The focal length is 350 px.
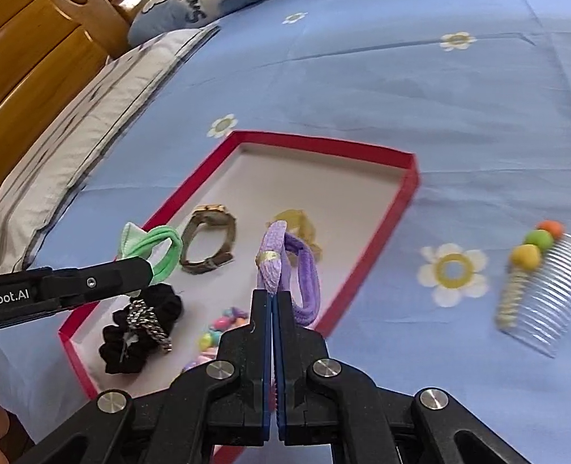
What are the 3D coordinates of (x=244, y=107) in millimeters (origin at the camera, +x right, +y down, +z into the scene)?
(-53, -164, 440)

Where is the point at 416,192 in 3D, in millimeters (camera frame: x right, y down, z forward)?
(100, -29, 253)

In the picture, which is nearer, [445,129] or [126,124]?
[445,129]

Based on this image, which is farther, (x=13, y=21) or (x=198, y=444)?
(x=13, y=21)

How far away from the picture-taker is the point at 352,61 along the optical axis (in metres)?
0.396

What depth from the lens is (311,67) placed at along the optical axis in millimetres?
430

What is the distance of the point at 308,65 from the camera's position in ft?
1.434

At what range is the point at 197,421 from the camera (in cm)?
6.2

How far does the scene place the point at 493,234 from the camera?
20.3 cm

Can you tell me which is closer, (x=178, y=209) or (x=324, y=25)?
(x=178, y=209)

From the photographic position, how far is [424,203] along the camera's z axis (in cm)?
24.4

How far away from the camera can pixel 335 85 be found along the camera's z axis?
38.1cm

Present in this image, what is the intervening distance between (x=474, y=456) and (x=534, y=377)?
5.20 inches

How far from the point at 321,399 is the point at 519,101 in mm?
312

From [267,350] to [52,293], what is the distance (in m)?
0.104

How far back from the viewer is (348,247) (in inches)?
9.80

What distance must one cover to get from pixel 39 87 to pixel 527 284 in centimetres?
111.1
